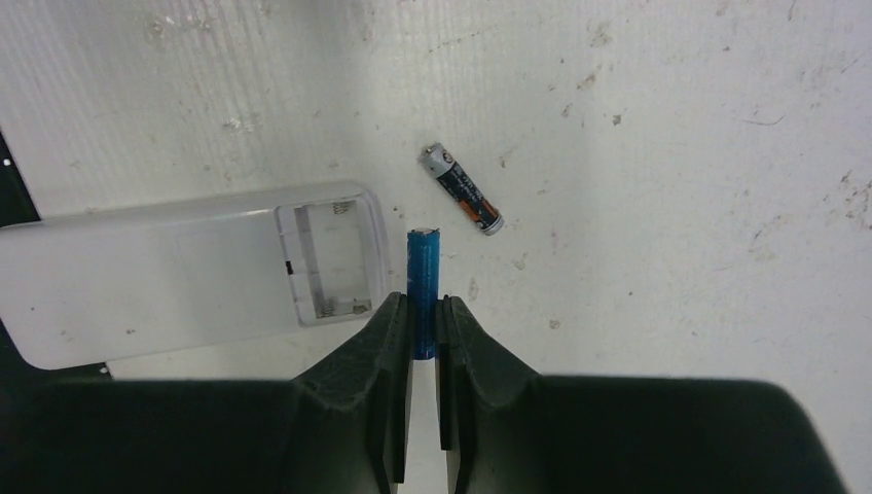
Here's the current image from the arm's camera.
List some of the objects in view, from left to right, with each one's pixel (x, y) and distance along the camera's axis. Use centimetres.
- white plastic device: [99, 287]; 15.5 cm
- black and orange battery: [440, 164]; 16.6 cm

